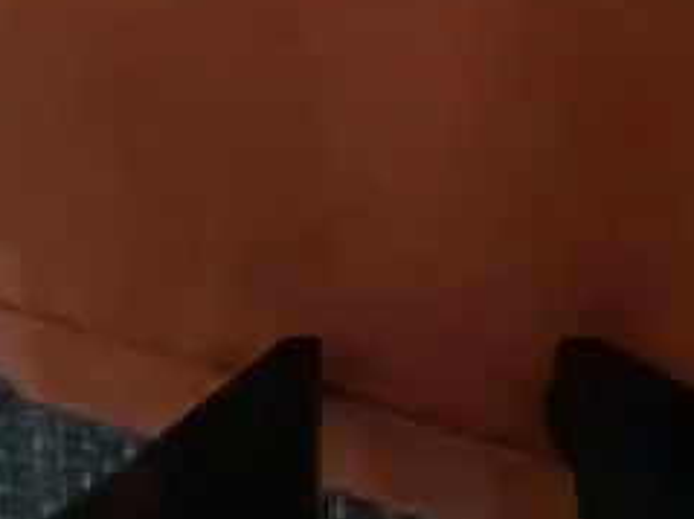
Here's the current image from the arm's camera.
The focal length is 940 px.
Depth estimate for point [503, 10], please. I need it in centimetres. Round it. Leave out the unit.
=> 10
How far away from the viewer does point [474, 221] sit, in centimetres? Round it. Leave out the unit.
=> 10
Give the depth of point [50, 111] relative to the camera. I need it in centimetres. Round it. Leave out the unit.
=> 11
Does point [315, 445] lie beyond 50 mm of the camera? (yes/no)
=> Yes
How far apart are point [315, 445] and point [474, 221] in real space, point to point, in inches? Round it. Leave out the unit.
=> 1
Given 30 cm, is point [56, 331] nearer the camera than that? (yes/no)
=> Yes
